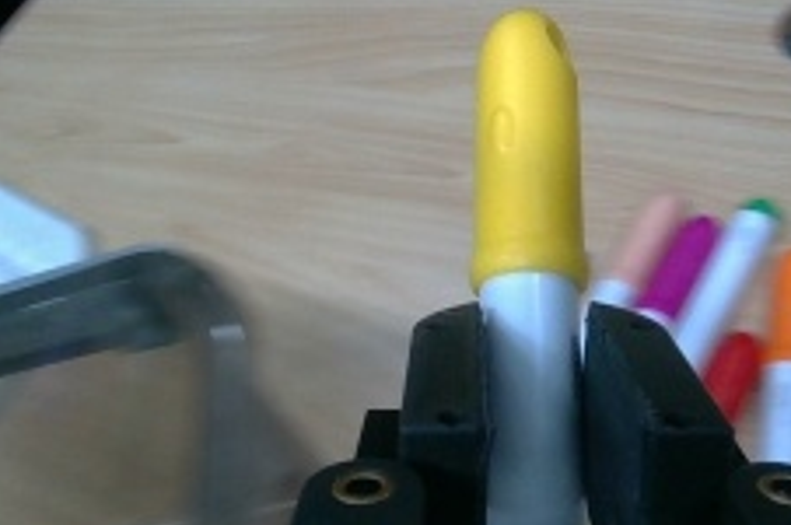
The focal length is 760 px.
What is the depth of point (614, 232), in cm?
30.6
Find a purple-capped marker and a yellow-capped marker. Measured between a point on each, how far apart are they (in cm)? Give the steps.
Purple-capped marker: pixel (691, 243), depth ≈ 27.5 cm
Yellow-capped marker: pixel (526, 138), depth ≈ 11.6 cm
Gap in the image plane ≈ 7.4 cm
Depth gap = 27.5 - 11.6 = 15.9 cm
Total distance = √(gap in the image plane² + depth gap²) = √(7.4² + 15.9²) = 17.5 cm
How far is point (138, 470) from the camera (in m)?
0.321
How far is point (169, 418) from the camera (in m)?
0.329
